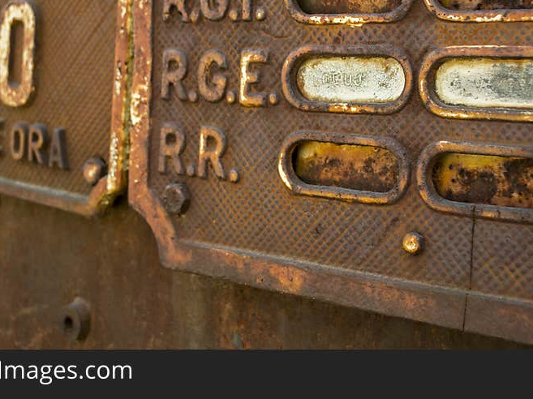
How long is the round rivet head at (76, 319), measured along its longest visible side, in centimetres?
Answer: 2 centimeters
